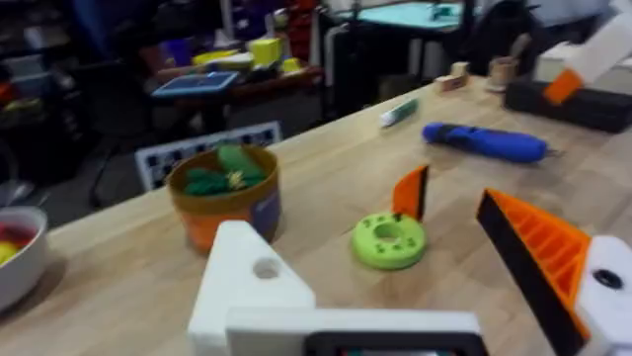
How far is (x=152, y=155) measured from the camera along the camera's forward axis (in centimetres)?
154.7

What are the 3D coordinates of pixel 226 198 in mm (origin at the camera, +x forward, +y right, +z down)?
(403, -97, 19)

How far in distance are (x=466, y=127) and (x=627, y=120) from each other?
288mm

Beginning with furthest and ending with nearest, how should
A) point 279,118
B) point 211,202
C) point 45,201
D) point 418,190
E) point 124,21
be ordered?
point 279,118 > point 124,21 > point 45,201 > point 418,190 > point 211,202

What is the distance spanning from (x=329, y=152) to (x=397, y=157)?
13.0 centimetres

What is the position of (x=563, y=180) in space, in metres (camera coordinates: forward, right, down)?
(0.548, 0.381, -0.002)

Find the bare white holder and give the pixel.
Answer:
[247, 282]

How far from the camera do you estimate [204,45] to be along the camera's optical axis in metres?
2.226

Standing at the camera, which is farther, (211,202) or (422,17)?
(422,17)

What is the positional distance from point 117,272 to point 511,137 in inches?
24.43

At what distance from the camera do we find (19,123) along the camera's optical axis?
2436 millimetres

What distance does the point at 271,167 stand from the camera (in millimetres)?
498

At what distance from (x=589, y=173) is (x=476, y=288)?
1.085 ft

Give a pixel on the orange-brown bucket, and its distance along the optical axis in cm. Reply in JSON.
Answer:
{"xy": [226, 198], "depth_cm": 40.3}

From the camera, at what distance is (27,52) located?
2.775 meters

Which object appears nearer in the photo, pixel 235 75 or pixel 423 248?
pixel 423 248

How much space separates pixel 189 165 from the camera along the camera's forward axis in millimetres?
495

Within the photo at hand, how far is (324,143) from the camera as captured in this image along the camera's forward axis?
73.5cm

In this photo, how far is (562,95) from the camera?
1.182 feet
